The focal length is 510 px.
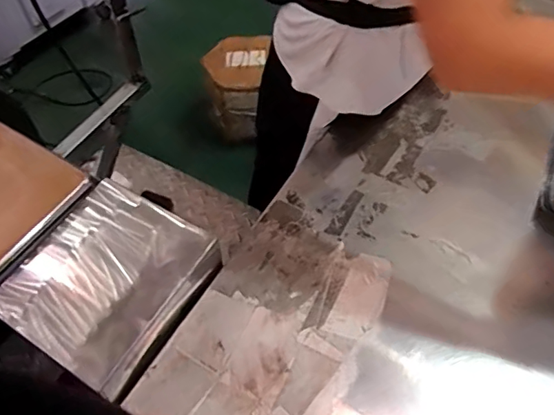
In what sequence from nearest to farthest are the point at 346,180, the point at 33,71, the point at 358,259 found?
1. the point at 358,259
2. the point at 346,180
3. the point at 33,71

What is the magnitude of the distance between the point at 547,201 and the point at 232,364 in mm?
497

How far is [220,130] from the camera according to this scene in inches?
70.91

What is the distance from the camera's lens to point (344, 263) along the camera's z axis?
0.715 metres

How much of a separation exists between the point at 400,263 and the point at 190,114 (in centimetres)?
130.8

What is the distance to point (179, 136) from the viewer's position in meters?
1.818

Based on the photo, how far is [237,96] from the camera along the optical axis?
1665 mm

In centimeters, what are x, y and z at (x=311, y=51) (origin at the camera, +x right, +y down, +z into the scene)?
(4.8, -22.7, 75.2)

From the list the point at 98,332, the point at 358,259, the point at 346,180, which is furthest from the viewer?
the point at 346,180

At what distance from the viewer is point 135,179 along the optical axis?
115.0cm

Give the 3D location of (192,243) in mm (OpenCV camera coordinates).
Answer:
(-109, 47, 646)

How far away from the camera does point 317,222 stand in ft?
2.465

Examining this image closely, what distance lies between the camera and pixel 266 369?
0.631 m

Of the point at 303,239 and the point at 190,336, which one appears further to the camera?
the point at 303,239

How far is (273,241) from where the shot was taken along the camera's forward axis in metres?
0.729

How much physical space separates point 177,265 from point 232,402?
178mm

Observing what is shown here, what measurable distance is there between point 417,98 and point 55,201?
61.4 centimetres

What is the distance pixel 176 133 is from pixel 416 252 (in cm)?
127.9

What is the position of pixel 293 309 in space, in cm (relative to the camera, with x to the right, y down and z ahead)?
(2.1, 13.4, 67.3)

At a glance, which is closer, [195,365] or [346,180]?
[195,365]

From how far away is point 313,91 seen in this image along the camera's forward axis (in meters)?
0.787

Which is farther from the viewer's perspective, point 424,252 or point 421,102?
point 421,102

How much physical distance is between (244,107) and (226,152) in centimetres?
18.1
